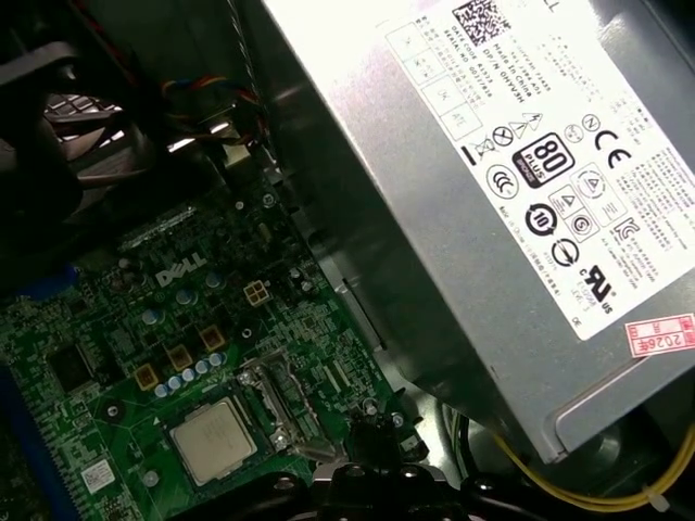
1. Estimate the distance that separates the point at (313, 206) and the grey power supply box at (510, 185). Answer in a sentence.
The distance from the point at (313, 206) to the grey power supply box at (510, 185) is 0.124 m.
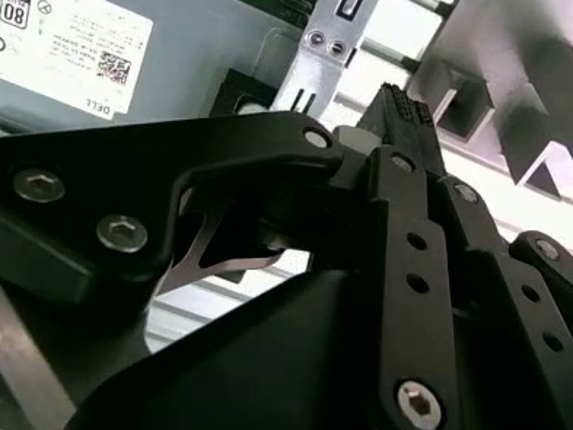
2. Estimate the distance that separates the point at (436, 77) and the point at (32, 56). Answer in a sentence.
The distance from the point at (436, 77) to the point at (32, 56) is 0.224 m.
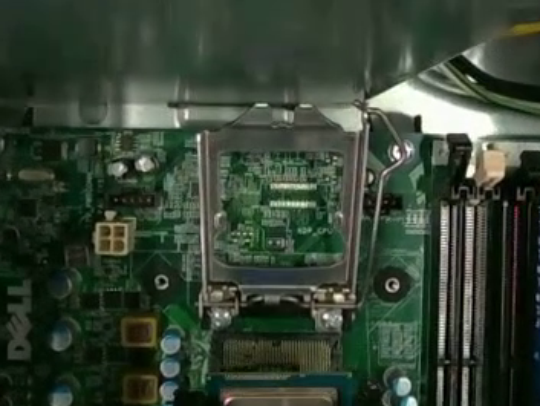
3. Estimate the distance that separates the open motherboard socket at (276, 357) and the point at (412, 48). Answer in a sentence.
The distance from the open motherboard socket at (276, 357) to the point at (412, 48) is 0.124 m.
